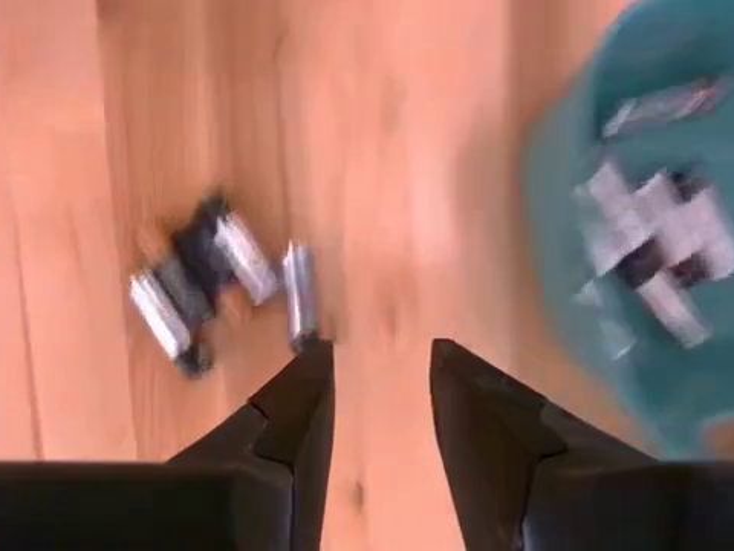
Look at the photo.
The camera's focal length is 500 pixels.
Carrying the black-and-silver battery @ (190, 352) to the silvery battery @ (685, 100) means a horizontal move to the right in the frame.
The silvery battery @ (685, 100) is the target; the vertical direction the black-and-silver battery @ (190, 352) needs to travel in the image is up.
